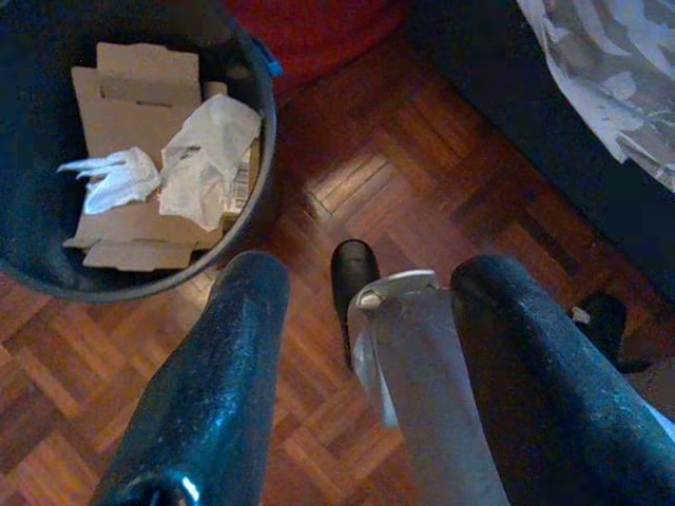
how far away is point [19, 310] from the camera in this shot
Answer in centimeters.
64.5 centimeters.
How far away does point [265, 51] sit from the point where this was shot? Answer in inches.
16.4 inches.
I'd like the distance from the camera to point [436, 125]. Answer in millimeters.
653 millimeters.
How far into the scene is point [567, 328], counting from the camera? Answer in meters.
0.071 meters.
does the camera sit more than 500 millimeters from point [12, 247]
Nope.
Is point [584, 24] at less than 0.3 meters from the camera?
Nope.
